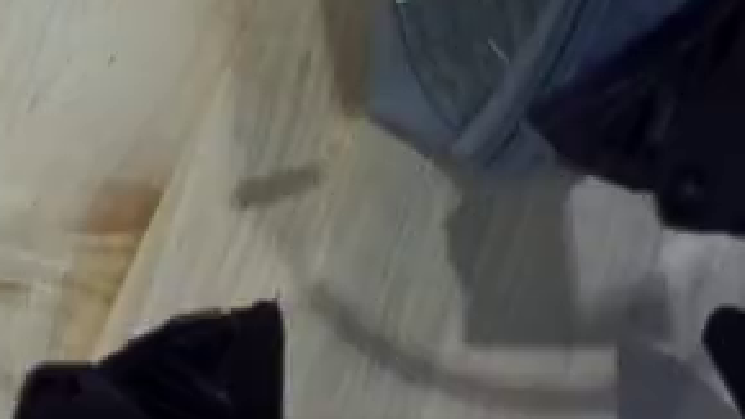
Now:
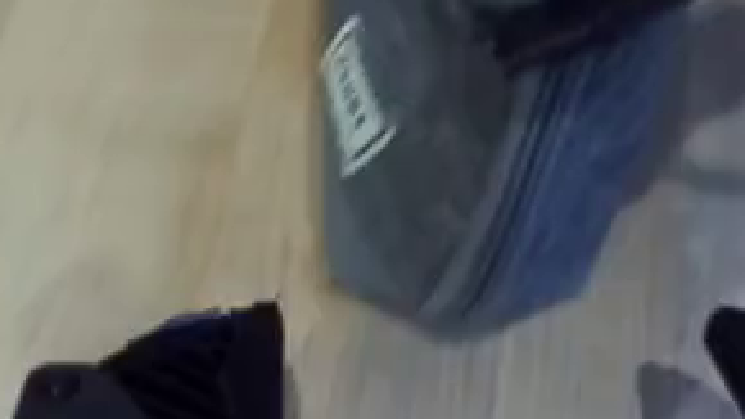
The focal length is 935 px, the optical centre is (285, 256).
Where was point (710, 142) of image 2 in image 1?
hidden
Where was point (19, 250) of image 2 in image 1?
[30, 17]
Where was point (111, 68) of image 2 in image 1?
out of view
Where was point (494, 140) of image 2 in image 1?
out of view
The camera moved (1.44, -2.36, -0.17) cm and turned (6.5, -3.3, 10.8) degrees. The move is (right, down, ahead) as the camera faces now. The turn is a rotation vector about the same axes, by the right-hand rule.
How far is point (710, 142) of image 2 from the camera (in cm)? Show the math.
In image 1: hidden, so can't triangulate
Estimated depth ≈ 28.7 cm
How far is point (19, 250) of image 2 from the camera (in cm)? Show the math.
In image 1: (30, 17)
Lens distortion: small
With the camera's turn undone = (30, 17) rotated by (-6.5, 3.3, -10.8) degrees = (62, 174)
Shift in y = 174 - 250 = -76 px
Pixels from centre = 174 - 256 = -82 px
Depth = (focal length × move down - pixels from centre × move ahead) / shift = (935 × (-2.36) - (-82) × (-0.17)) / (-76) = (-2206.6 - 13.94) / (-76) = -2220.54 / (-76) = 29.2 cm
